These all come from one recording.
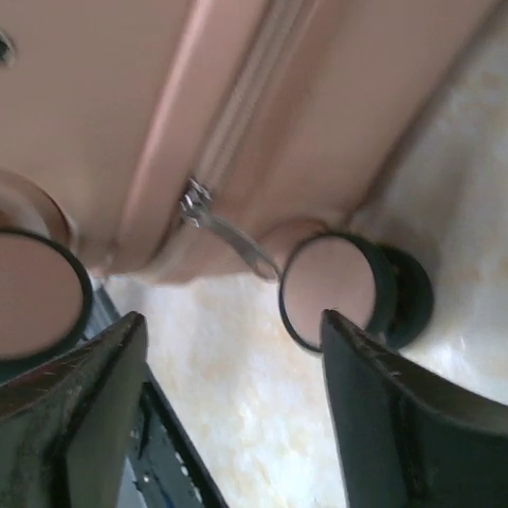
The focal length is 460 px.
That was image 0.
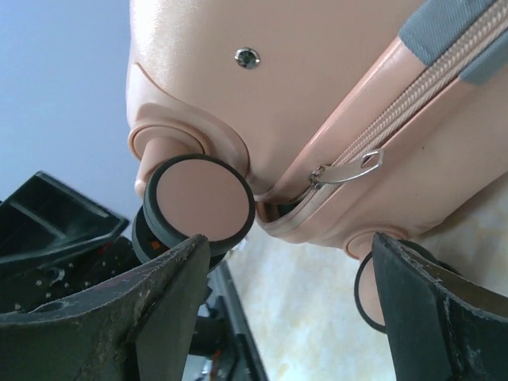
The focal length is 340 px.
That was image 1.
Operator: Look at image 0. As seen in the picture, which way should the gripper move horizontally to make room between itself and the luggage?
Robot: right
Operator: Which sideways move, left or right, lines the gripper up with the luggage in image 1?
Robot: right
